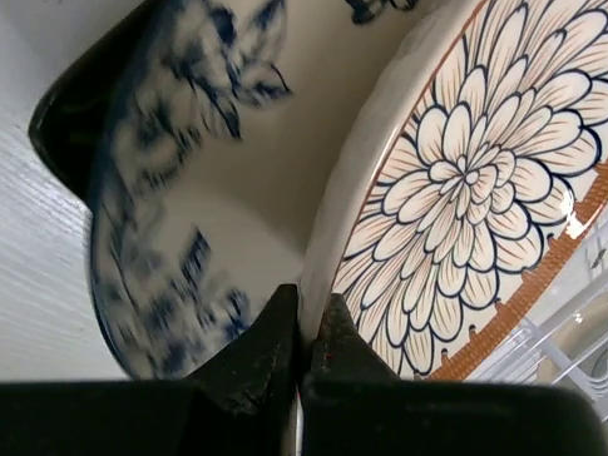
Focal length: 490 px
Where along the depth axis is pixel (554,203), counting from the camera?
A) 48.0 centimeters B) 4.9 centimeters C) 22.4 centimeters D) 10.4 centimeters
C
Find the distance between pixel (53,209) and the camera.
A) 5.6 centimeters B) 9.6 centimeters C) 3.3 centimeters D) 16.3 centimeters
D
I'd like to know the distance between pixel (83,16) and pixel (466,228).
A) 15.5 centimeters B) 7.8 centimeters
A
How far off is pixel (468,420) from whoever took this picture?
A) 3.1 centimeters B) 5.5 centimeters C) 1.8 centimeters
A
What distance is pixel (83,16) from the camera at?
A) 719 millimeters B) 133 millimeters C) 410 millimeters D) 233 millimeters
B
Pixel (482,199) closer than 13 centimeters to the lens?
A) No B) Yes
A
